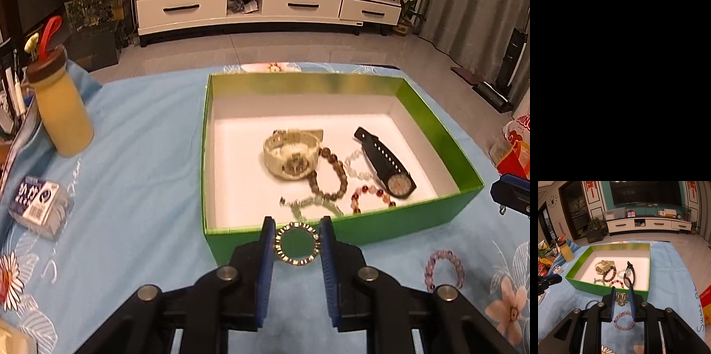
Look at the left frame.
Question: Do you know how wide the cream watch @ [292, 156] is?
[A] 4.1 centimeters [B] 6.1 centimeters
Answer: B

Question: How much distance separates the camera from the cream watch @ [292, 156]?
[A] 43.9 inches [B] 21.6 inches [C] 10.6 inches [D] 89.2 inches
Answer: C

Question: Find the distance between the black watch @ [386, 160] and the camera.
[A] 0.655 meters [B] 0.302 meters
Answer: B

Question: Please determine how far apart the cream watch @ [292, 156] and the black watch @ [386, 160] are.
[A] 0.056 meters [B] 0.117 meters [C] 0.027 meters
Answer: B

